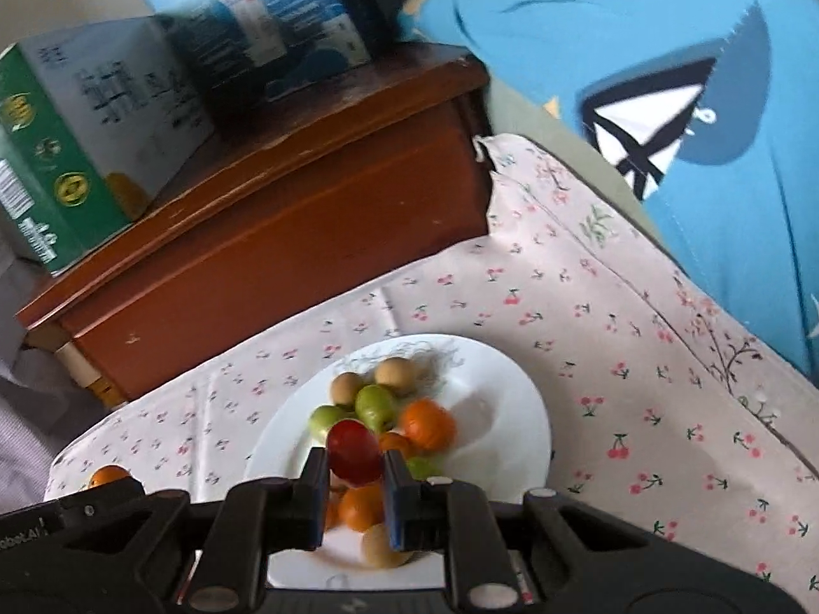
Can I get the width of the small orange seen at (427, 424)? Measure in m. 0.035 m.
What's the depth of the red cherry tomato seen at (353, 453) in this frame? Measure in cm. 13.8 cm.
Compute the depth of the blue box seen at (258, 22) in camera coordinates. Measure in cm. 46.0 cm.
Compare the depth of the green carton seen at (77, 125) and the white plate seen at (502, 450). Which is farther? The green carton.
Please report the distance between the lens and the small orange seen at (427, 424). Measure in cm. 27.0 cm.
